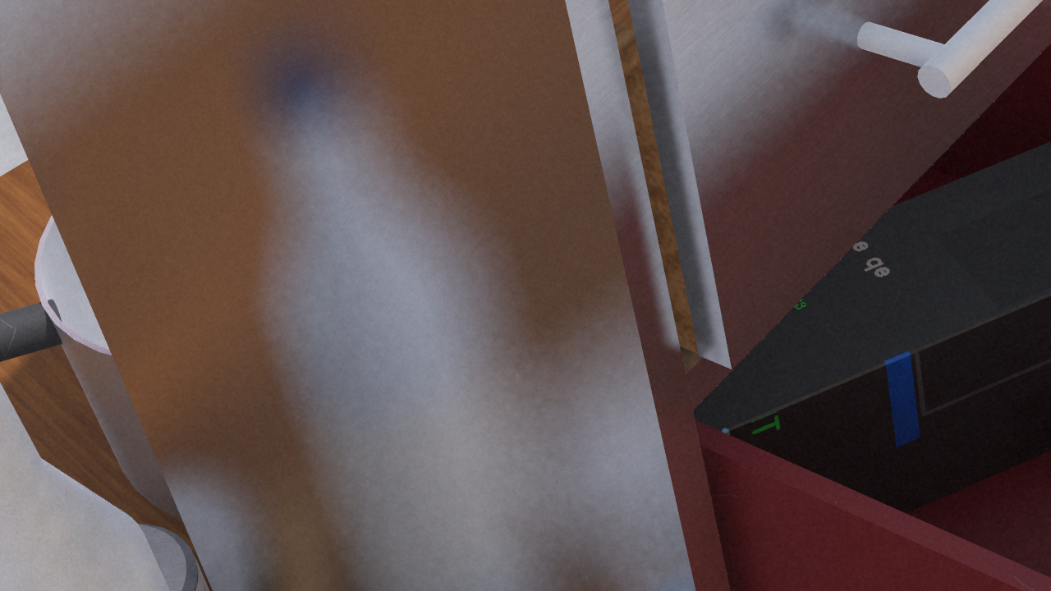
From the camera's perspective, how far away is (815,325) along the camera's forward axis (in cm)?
78.9

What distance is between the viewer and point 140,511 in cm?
114.3

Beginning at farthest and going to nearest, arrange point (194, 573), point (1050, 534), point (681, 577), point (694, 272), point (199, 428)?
point (194, 573)
point (199, 428)
point (1050, 534)
point (681, 577)
point (694, 272)

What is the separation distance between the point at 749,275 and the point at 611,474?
0.087 metres

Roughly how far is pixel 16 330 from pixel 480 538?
0.367 m

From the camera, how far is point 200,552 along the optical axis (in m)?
0.995

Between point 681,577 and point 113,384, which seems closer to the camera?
point 681,577

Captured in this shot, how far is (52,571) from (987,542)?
12.91 inches

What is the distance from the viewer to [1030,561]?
791 millimetres

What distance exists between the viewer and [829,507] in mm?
686

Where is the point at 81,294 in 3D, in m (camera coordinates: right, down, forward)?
(-0.224, -0.001, 1.166)

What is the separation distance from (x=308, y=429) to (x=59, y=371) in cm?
43.1

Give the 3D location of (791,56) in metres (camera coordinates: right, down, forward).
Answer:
(0.074, -0.066, 0.641)

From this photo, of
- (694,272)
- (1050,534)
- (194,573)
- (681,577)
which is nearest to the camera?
(694,272)

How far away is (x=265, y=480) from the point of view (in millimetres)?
897

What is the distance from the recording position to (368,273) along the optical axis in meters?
0.734

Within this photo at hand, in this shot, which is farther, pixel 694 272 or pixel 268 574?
pixel 268 574

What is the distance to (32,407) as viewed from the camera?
3.997 ft

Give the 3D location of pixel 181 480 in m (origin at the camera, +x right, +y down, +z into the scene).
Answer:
(-0.142, 0.077, 0.956)

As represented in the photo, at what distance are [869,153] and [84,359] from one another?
499 mm

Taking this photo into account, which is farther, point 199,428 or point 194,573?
point 194,573

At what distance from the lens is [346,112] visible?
0.681 m

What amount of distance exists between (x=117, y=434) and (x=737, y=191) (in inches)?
21.45
